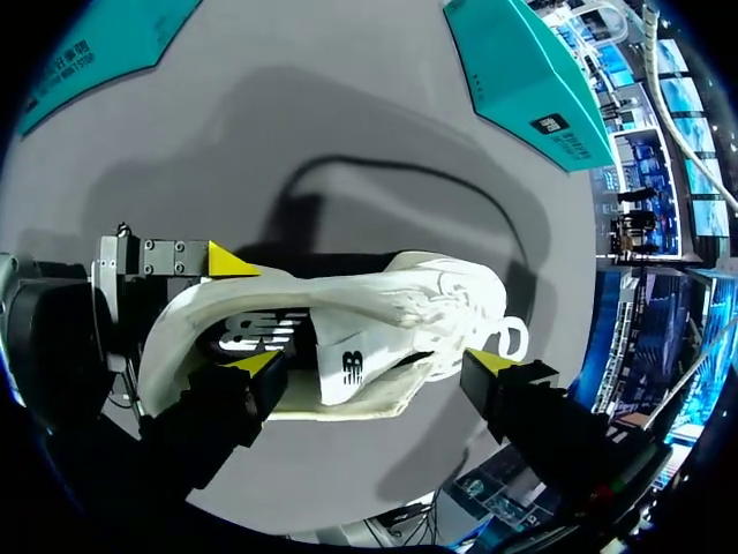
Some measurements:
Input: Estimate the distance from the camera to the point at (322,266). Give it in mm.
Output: 198 millimeters.
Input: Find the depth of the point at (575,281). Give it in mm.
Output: 433 millimeters.
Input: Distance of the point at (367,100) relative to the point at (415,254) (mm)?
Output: 165 millimeters.
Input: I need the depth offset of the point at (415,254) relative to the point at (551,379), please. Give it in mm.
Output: 162 millimeters.
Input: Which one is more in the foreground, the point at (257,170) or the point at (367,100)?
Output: The point at (257,170).
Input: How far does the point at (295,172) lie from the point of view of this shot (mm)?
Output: 186 millimeters.
